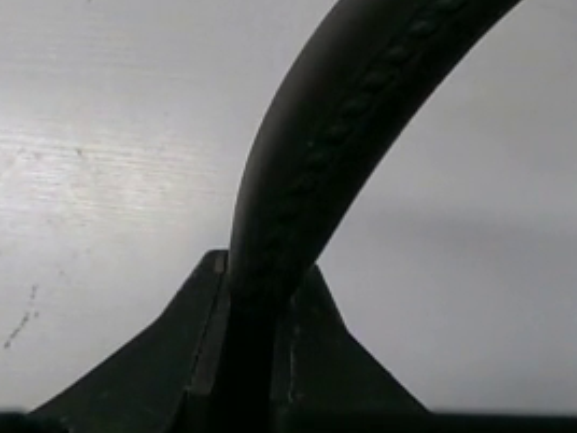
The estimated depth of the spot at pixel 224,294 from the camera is 5 inches.
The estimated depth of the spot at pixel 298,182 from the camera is 4 inches.
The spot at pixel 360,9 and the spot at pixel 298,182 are 1 inch apart.
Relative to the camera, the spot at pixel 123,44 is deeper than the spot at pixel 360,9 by 17 inches.
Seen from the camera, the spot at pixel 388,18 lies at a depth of 4 inches.
